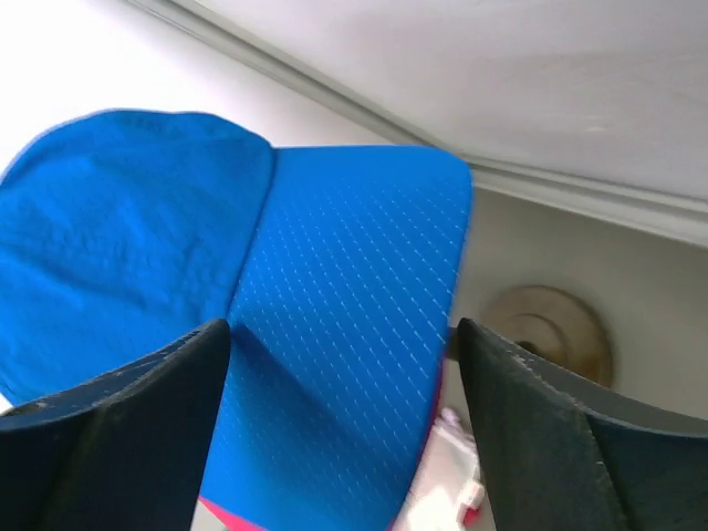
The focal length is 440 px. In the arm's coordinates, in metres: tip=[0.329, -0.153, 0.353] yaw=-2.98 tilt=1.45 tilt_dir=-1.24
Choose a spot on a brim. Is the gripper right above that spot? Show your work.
Brim: pixel (343, 298)
Going straight down, the gripper lands at: (343, 327)
Error right in the picture ≈ 0.012 m
Error up in the picture ≈ 0.005 m
Picture right, in the arm's axes = (cos(yaw), sin(yaw)) = (cos(-2.98), sin(-2.98)) = (-0.987, -0.161)
Picture up, in the arm's axes = (-sin(yaw), cos(yaw)) = (0.161, -0.987)
Move = error right × picture right + error up × picture up = 0.012 × (-0.987, -0.161) + 0.005 × (0.161, -0.987) = (-0.011, -0.007) m
Target = tip + move = (0.329, -0.153) + (-0.011, -0.007) = (0.318, -0.160) m
Distance to move = √((-0.011)² + (-0.007)²) = 0.013 m
Lined up (within 0.02 m)? 0.013 < 0.02, so yes
